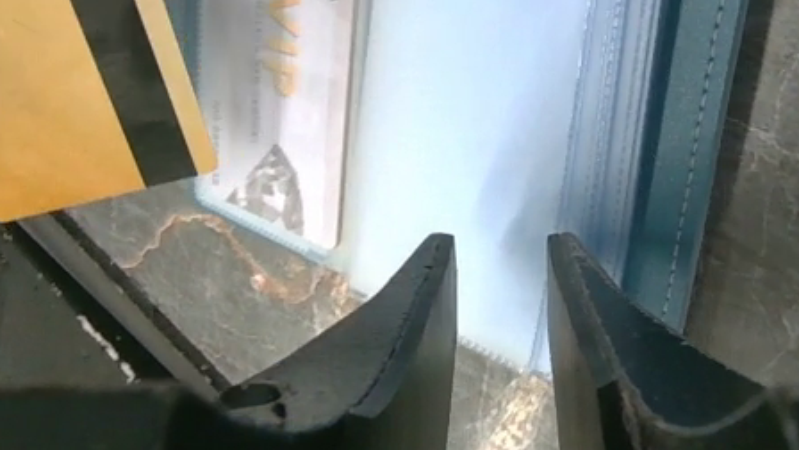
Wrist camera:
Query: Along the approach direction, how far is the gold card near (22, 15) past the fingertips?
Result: About 45 millimeters.
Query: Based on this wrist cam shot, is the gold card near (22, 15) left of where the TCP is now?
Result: Yes.
